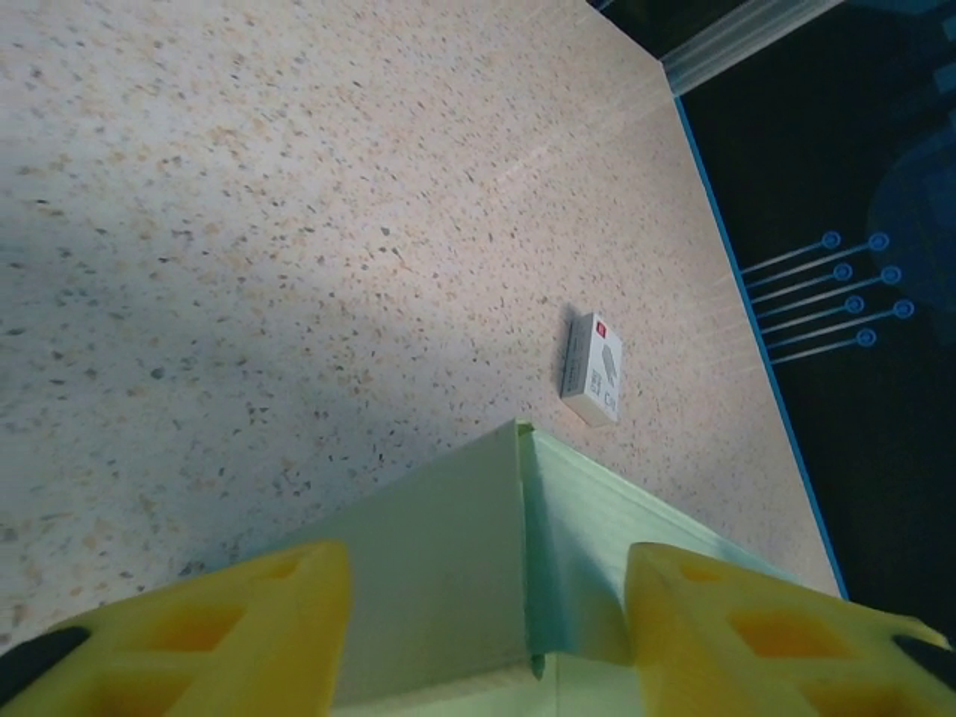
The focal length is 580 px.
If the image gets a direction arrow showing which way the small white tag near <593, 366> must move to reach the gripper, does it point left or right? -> left
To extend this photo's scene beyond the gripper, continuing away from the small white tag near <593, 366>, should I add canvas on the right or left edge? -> left
